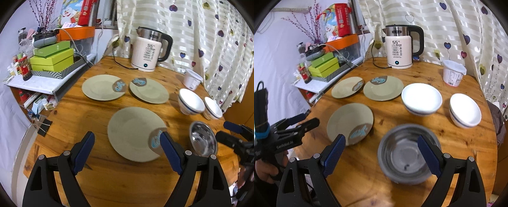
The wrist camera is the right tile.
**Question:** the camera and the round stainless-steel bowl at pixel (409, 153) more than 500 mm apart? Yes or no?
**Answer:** no

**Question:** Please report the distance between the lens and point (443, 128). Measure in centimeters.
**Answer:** Approximately 22.6 cm.

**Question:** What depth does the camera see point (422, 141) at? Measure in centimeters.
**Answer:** 9.7 cm, roughly.

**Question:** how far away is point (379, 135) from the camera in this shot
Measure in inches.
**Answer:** Point (379, 135) sits about 9.8 in away.

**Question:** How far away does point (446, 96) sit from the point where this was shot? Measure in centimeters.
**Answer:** Estimated at 30.5 cm.

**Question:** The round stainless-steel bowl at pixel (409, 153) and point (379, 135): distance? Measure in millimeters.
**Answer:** That's roughly 89 mm.

